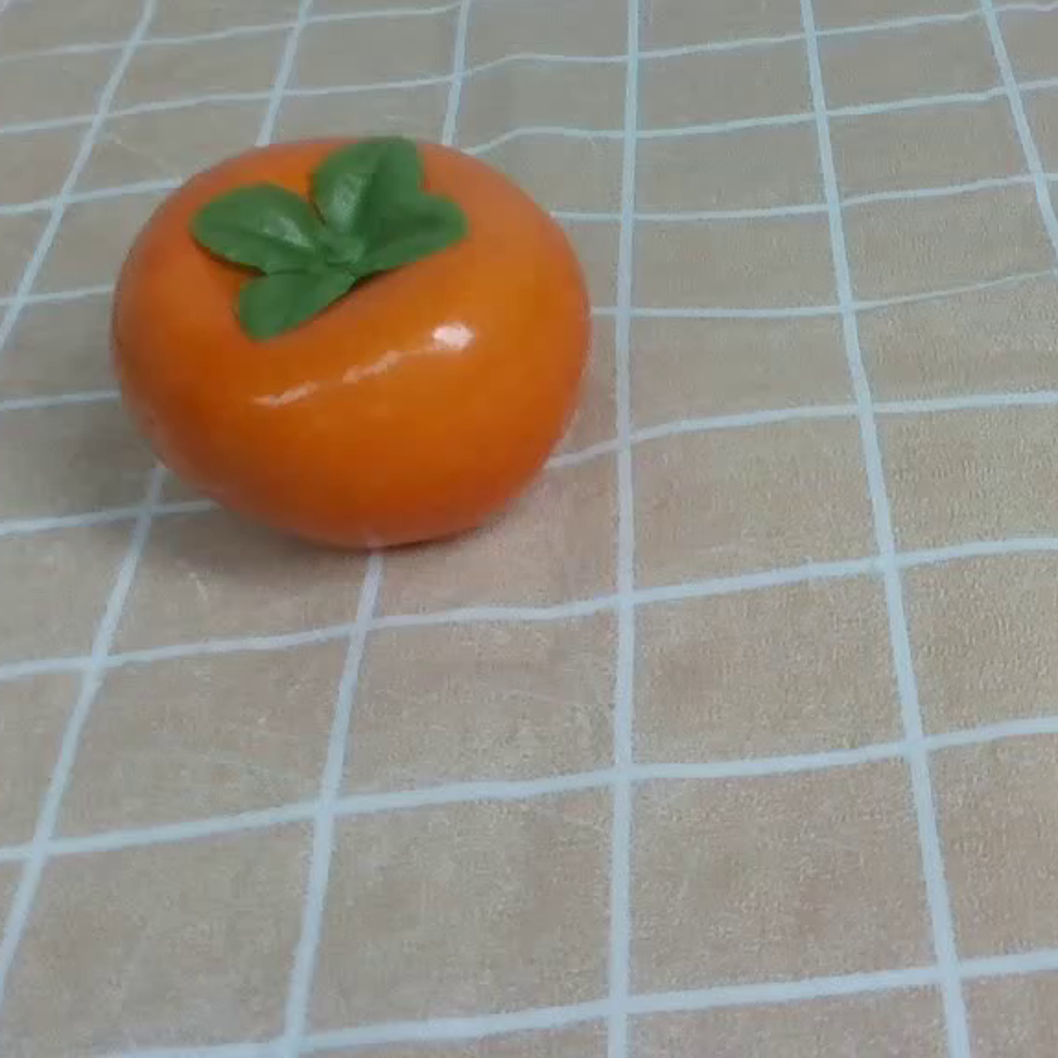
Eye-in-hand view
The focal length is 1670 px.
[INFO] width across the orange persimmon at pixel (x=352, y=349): 8 cm
